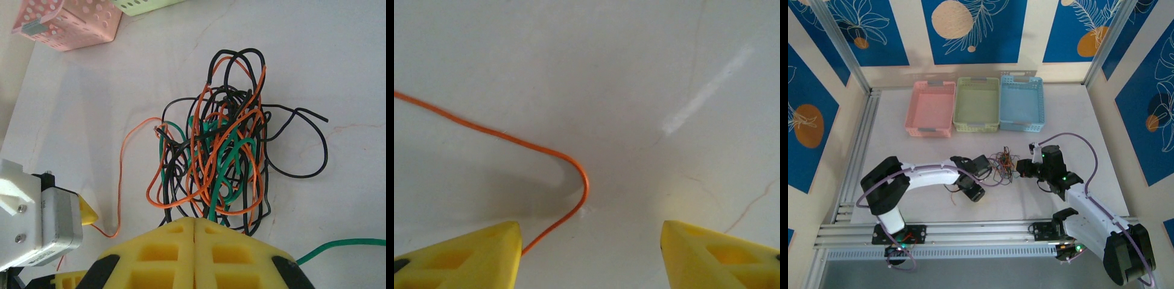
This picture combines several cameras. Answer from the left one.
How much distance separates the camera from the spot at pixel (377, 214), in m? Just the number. 0.133
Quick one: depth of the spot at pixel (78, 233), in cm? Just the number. 16.4
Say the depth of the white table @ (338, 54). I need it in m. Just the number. 0.165
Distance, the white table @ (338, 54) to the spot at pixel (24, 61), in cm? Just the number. 79.8
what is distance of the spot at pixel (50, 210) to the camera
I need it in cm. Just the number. 15.6
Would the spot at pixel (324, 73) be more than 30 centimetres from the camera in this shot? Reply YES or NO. NO
